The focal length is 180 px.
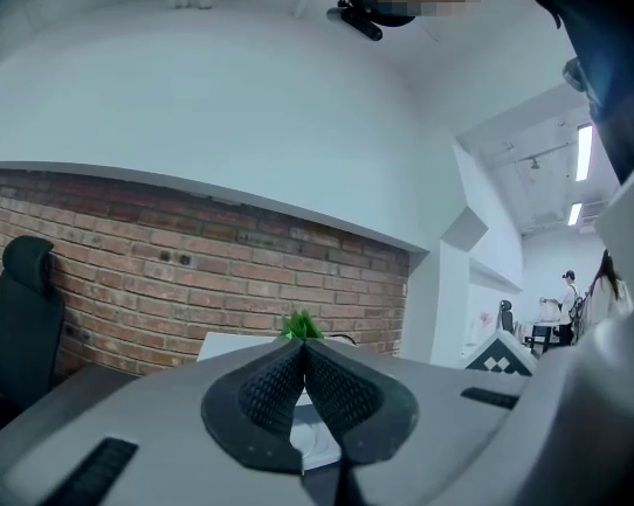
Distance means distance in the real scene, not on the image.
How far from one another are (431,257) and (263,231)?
2.684ft

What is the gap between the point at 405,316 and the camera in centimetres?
89.3

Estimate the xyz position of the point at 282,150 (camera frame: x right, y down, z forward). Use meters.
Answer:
(-0.111, -0.345, 0.533)

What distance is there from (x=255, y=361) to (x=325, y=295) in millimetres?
637

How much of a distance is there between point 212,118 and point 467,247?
1410mm

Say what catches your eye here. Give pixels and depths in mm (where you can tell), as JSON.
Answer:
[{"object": "brick wall", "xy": [163, 285], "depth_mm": 443}, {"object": "dark chair", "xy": [30, 307]}]

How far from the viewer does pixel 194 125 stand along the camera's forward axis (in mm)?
410

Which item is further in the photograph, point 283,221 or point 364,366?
point 283,221

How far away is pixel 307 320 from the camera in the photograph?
1.134 feet

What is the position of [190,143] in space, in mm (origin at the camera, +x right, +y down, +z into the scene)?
(-373, -334, 402)

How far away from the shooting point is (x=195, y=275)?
496 mm

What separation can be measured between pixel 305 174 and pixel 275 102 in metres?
0.34

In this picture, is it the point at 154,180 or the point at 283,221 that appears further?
the point at 283,221

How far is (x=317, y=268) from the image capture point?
2.278ft

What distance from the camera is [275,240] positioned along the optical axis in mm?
631

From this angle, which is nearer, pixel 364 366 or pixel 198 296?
pixel 364 366

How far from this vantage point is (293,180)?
1.766ft

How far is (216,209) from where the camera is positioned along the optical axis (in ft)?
1.79
